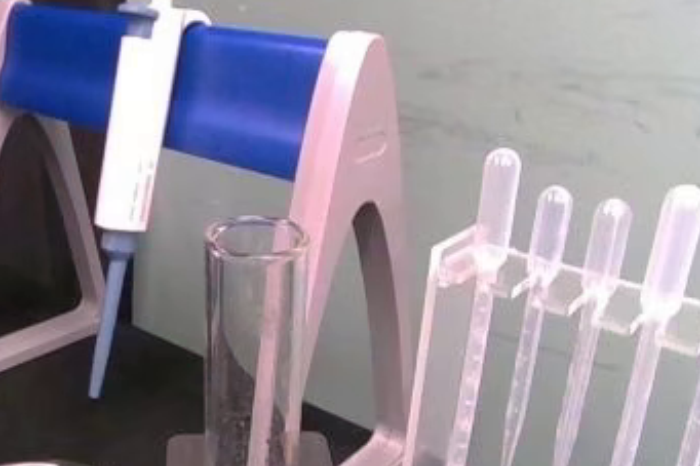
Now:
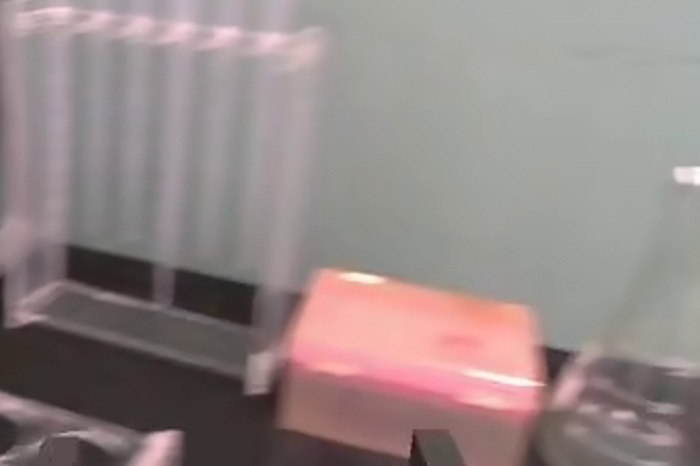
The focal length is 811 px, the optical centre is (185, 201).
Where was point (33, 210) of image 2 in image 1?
[427, 462]
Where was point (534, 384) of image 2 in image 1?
out of view
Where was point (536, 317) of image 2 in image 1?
out of view
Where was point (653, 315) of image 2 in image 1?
out of view
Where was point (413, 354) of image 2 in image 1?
out of view
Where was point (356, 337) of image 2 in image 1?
out of view
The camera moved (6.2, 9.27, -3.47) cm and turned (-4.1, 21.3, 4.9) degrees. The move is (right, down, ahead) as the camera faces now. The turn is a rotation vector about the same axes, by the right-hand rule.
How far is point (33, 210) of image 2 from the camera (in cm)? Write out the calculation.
Same point in image 1: (427, 462)
Lens distortion: small
Without the rotation = (427, 462) rotated by (4.1, -21.3, -4.9) degrees = (135, 382)
Shift in y = 382 - 210 = 172 px
Pixels from centre = 382 - 201 = 181 px
Depth = (focal length * move down - pixels from centre * move ahead) / shift = (811 * 9.27 - 181 * (-3.47)) / 172 = (7517.97 - (-628.07)) / 172 = 8146.04 / 172 = 47.4 cm
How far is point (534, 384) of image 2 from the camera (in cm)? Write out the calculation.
Same point in image 1: out of view, so can't triangulate
Depth ≈ 35.6 cm
